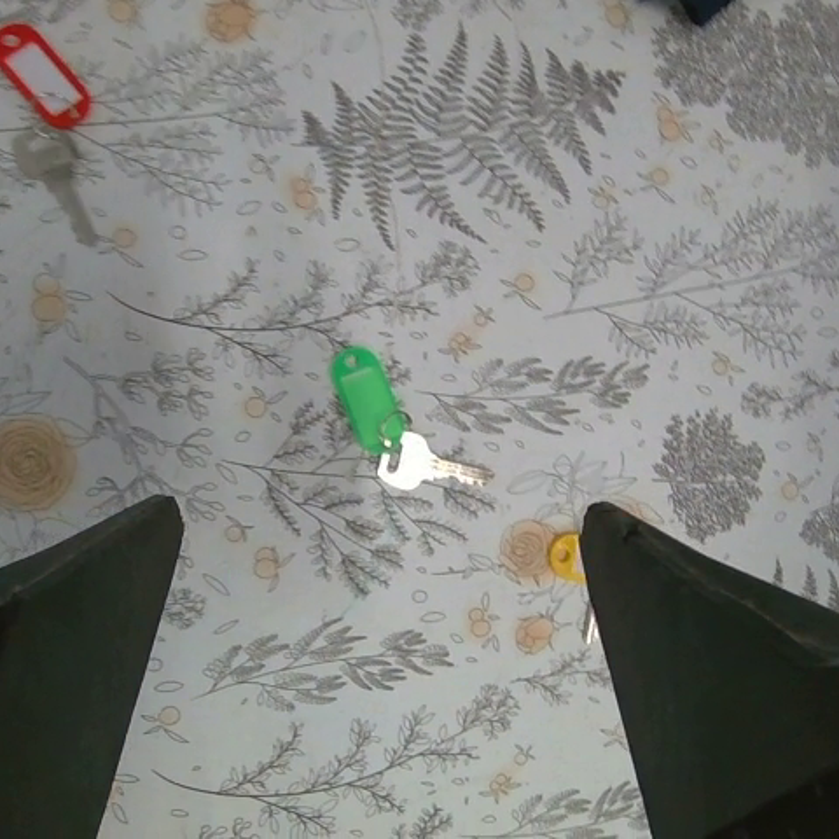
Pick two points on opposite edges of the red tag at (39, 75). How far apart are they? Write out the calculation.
Physical size ≈ 2.2 cm
Endpoints: (20, 92), (60, 58)
Size in the image = sqrt((60 - 20)^2 + (92 - 58)^2) = 52 px
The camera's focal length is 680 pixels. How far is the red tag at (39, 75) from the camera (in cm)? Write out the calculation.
Depth = focal length * physical size / size in the image = 680 * 2.2 / 52 = 28.8 cm
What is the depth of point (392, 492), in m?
0.302
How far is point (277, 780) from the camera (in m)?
0.292
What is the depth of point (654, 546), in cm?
11.5
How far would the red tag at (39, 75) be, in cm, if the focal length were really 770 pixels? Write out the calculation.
Depth = focal length * physical size / size in the image = 770 * 2.2 / 52 = 32.6 cm
